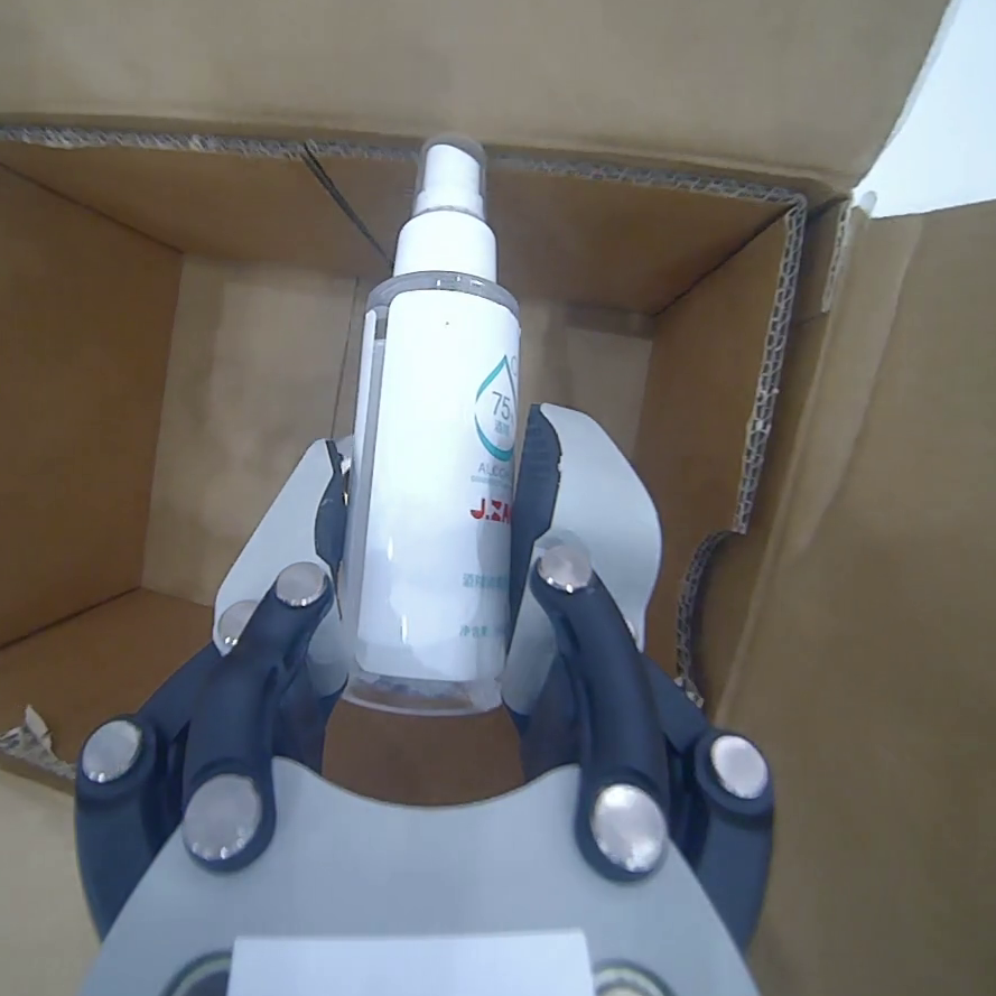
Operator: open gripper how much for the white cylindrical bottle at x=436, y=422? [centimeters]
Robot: roughly 3.6 centimeters
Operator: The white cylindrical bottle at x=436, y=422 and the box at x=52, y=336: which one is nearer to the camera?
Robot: the white cylindrical bottle
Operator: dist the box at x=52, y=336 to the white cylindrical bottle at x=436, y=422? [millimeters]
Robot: roughly 244 millimeters
